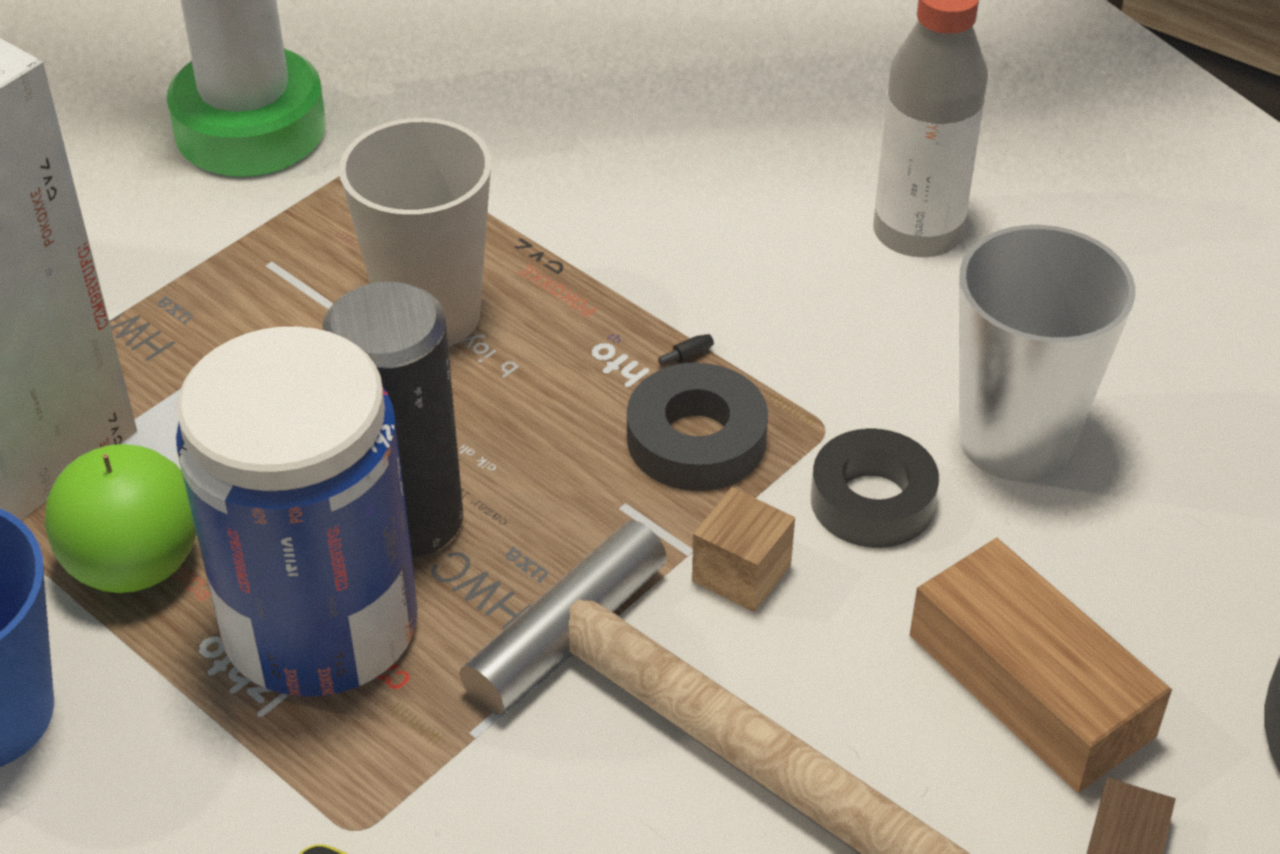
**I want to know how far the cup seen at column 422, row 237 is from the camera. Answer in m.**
0.981m.

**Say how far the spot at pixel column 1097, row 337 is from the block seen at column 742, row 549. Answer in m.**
I'd say 0.185m.

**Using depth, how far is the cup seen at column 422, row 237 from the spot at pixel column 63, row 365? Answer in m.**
Estimated: 0.179m.

